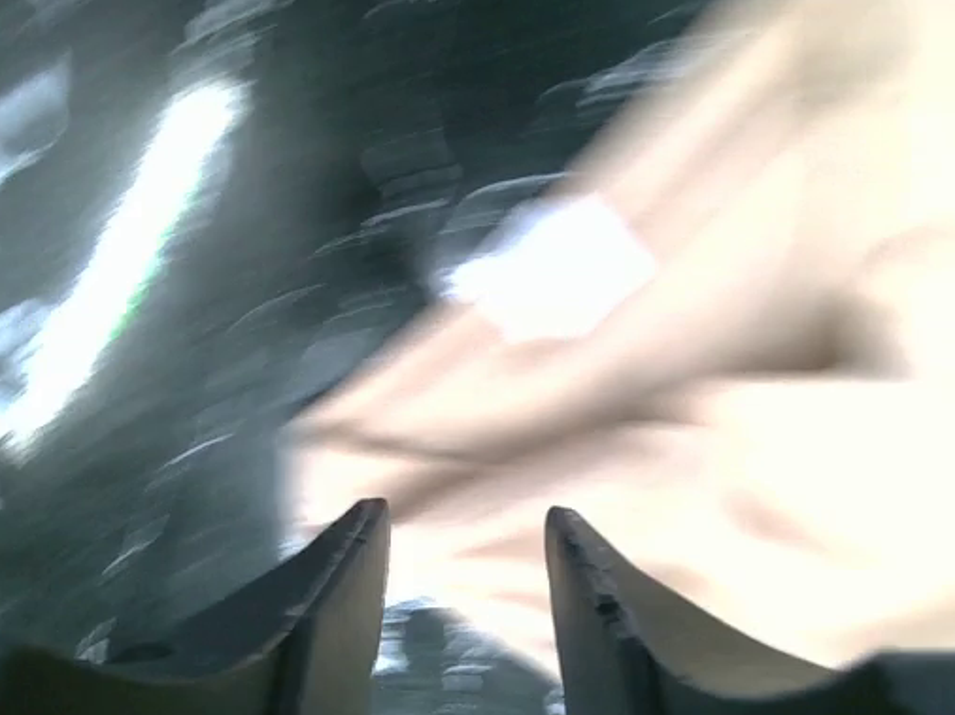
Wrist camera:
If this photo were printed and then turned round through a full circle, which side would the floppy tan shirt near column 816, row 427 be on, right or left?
right
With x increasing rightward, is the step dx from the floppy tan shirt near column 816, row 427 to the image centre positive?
no
